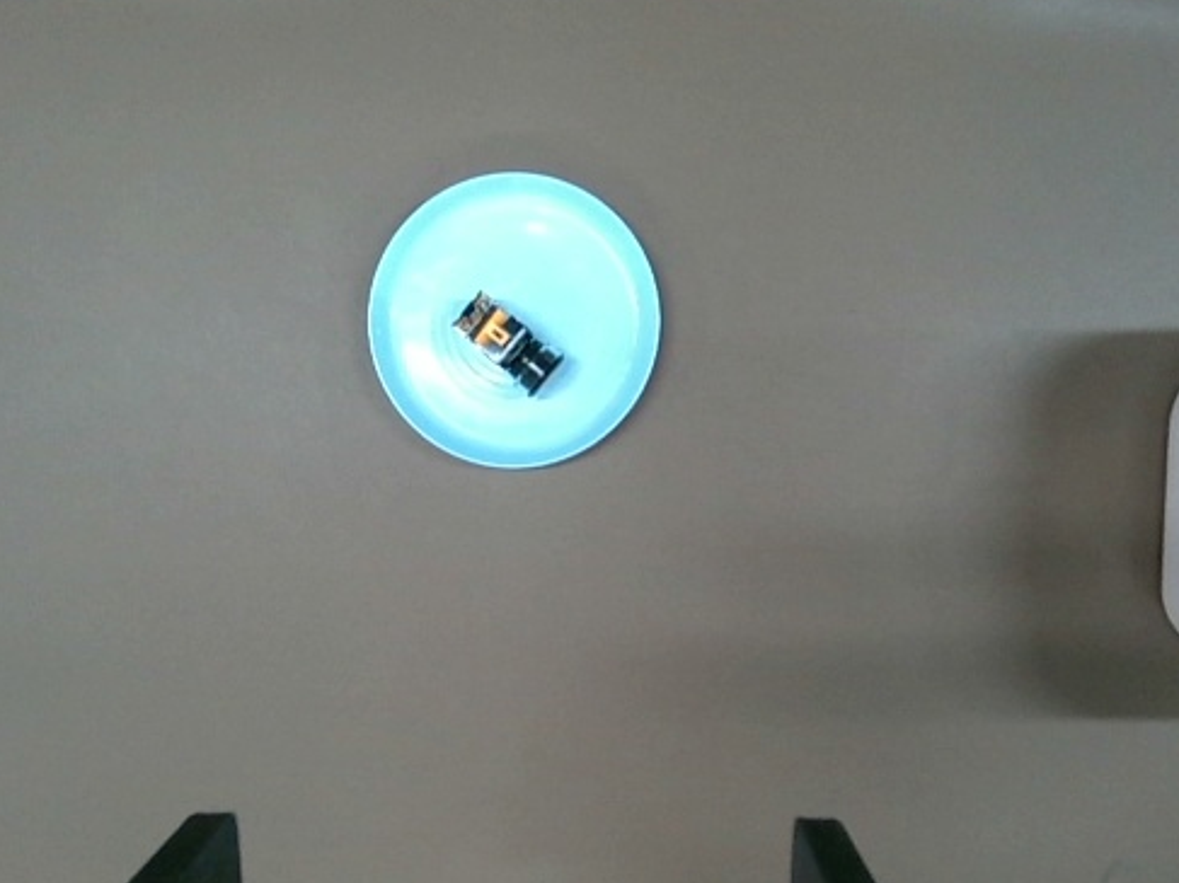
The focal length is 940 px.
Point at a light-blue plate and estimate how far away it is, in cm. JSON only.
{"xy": [531, 240], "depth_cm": 60.7}
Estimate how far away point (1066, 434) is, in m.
0.615
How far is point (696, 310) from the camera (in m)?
0.613
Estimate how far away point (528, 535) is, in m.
0.626
